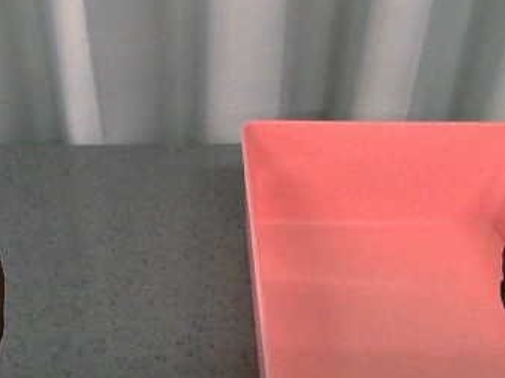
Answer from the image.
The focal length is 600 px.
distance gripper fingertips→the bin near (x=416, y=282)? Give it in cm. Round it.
43
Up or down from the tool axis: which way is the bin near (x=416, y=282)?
down
